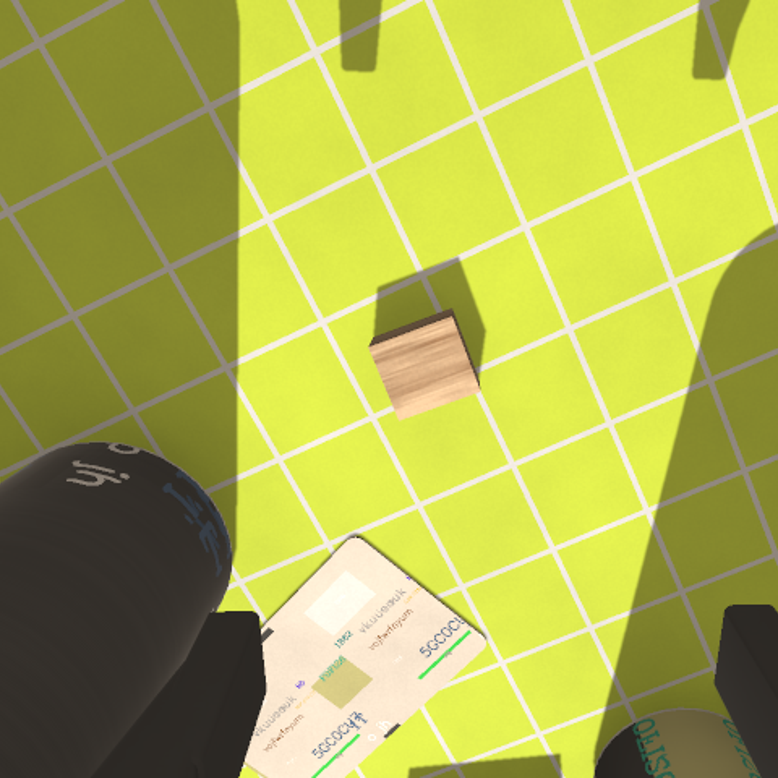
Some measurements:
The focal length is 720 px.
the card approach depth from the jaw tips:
86 mm
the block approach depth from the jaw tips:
79 mm
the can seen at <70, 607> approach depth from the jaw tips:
23 mm
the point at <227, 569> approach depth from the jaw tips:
80 mm
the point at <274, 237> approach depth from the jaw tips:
92 mm
